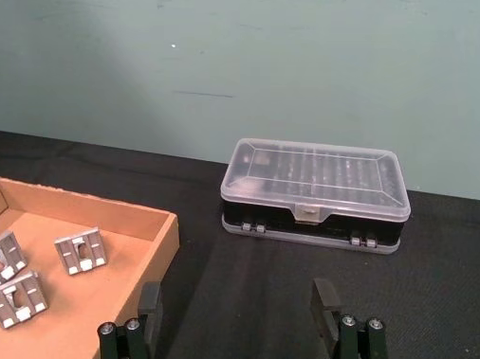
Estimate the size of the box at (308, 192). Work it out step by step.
Actual span: about 15.6 cm
Edge pixels: (222, 181), (409, 205)
Apparent span = sqrt((409 - 222)^2 + (205 - 181)^2) = 189 px
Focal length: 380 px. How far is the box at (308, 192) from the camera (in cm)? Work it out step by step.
Distance = focal length * actual span / apparent span = 380 * 15.6 / 189 = 31.4 cm
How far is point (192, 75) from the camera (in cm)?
68.7
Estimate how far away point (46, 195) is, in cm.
36.2
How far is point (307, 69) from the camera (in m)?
0.61
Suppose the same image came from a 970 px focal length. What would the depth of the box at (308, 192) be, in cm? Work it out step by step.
Distance = focal length * actual span / apparent span = 970 * 15.6 / 189 = 80.1 cm
